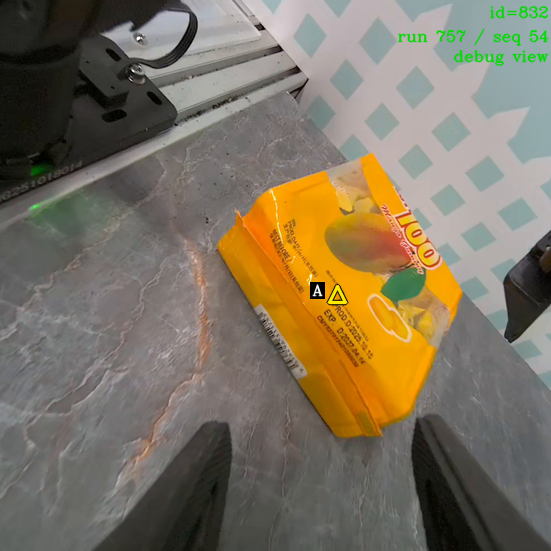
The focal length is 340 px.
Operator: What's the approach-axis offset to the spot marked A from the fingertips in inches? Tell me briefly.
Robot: 4 inches along the approach axis.
